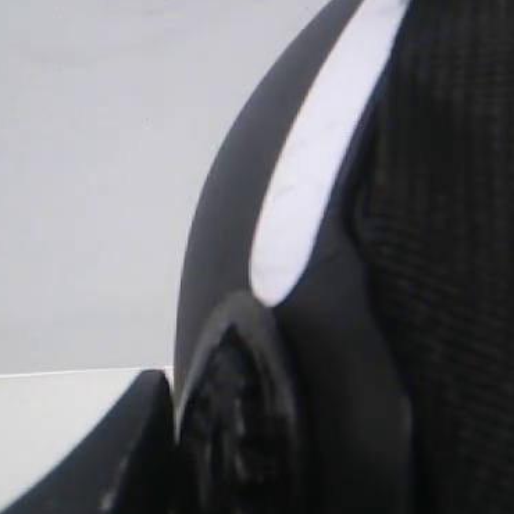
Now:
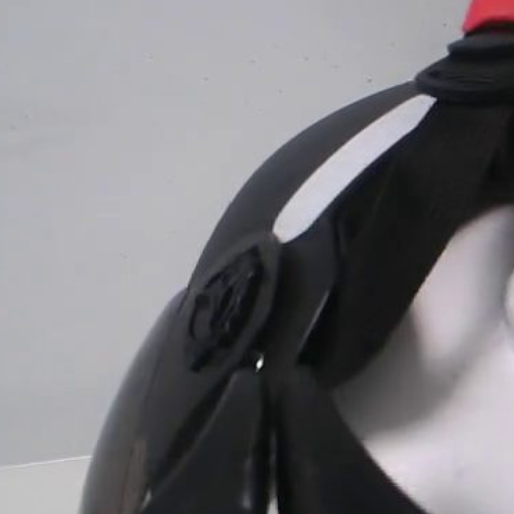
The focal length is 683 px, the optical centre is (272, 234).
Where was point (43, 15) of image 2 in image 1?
out of view
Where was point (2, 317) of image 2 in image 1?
[145, 219]
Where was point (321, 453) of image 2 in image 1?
on the gripper
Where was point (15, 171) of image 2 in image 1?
[159, 56]
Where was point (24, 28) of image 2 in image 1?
out of view
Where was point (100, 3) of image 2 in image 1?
out of view
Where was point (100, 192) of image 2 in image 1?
[251, 81]
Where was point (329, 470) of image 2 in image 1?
on the gripper
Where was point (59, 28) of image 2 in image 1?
out of view
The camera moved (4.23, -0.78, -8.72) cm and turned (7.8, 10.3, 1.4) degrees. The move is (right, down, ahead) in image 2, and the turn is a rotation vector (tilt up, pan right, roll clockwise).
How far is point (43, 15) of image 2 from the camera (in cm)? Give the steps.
In image 1: out of view, so can't triangulate
Depth by eye ≈ 57.1 cm
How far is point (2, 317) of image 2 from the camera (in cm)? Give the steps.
In image 1: (145, 219)
Lens distortion: small
Corrected for the turn = (145, 219) rotated by (-7.8, -10.3, -1.4) degrees = (11, 319)
Shift in x = 11 - 2 = 9 px, too small to triangulate
Depth by eye ≈ 76.3 cm
